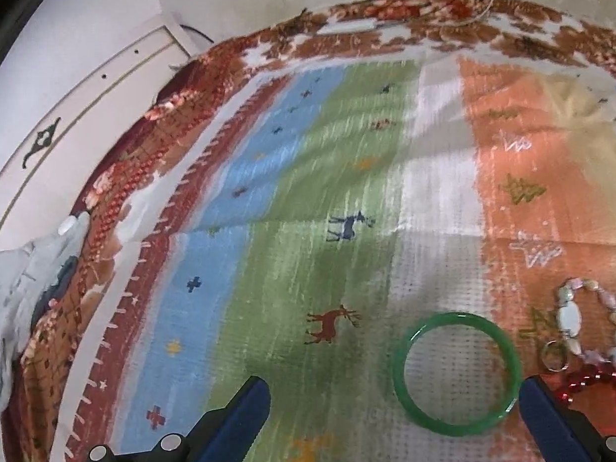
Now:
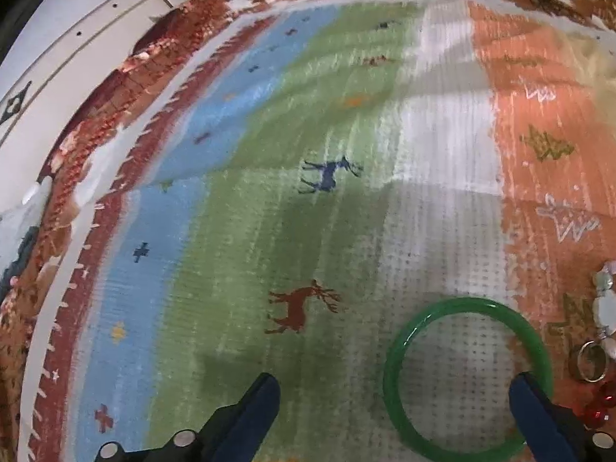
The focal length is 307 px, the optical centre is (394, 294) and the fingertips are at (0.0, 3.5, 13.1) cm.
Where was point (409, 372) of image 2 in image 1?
[411, 368]
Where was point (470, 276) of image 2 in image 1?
[456, 298]
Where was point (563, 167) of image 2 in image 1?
[535, 207]
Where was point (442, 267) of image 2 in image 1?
[435, 293]
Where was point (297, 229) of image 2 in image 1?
[326, 268]
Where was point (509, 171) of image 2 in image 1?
[488, 215]
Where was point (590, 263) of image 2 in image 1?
[554, 282]
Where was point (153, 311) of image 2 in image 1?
[208, 331]
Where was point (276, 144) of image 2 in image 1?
[306, 202]
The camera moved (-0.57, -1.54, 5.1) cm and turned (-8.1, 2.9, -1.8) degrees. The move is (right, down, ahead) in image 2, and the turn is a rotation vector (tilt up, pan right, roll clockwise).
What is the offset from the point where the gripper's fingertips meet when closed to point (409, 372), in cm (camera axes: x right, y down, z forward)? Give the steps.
Same point in image 1: (411, 368)
Lens distortion: small
Corrected for the turn = (411, 368) rotated by (8.1, -2.9, 1.8) degrees = (394, 323)
Disparity in y = 323 - 372 = -49 px
Pixels from centre = 323 - 294 = 29 px
Depth = (focal length * move down - pixels from centre * move ahead) / disparity = (307 * (-1.54) - 29 * 5.1) / (-49) = (-472.78 - 147.9) / (-49) = -620.68 / (-49) = 12.7 cm
Right of the camera = (x - centre x) * depth / focal length = (409 - 394) * 12.7 / 307 = 0.6 cm
Down from the camera = (y - centre y) * depth / focal length = (372 - 294) * 12.7 / 307 = 3.2 cm
Offset = (right, down, depth) - fingertips = (0.6, 3.2, 12.7) - (0.0, 3.5, 13.1) = (0.6, -0.3, -0.4) cm
Would closing now pinch that exact spot? yes
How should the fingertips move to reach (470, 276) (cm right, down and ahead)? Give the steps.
Same point in image 1: (456, 298)
Lens distortion: small
Corrected for the turn = (456, 298) rotated by (8.1, -2.9, 1.8) degrees = (441, 256)
Disparity in x = 441 - 470 = -29 px
Pixels from centre = 441 - 394 = 47 px
Depth = (focal length * move right - pixels from centre * move ahead) / disparity = (307 * (-0.57) - 47 * 5.1) / (-29) = (-174.99 - 239.7) / (-29) = -414.69 / (-29) = 14.3 cm
Right of the camera = (x - centre x) * depth / focal length = (470 - 394) * 14.3 / 307 = 3.5 cm
Down from the camera = (y - centre y) * depth / focal length = (276 - 294) * 14.3 / 307 = -0.8 cm
Offset = (right, down, depth) - fingertips = (3.5, -0.8, 14.3) - (0.0, 3.5, 13.1) = (3.5, -4.3, 1.2) cm
Would closing now pinch that exact spot? no
